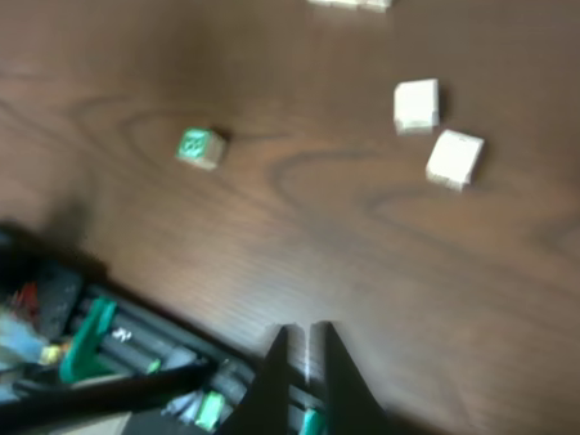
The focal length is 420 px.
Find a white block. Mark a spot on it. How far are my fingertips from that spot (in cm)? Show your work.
Where the fingertips would meet: at (300, 355), depth ≈ 9.5 cm
White block: at (417, 93), depth ≈ 34.4 cm
Forward = object depth − fingertip depth = 34.4 − 9.5 = 24.9 cm
Right of the fingertips ≈ 9.6 cm
Down from the fingertips ≈ -12.4 cm
Total distance = √(forward² + right² + down²) = √(24.9² + 9.6² + (-12.4)²) = 29.4 cm
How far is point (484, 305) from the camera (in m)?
0.316
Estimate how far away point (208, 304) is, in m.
0.395
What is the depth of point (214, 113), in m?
0.451
